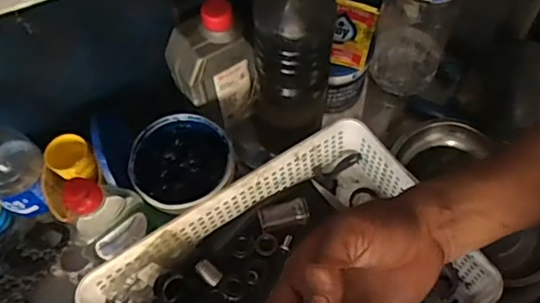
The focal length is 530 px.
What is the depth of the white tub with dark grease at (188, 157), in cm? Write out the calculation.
Endpoints: (128, 163), (235, 163)
Actual size ≈ 11.6 cm
Size in the image = 235 - 128 = 107 px
Depth = focal length × actual size / size in the image = 530 × 11.6 / 107 = 57.5 cm
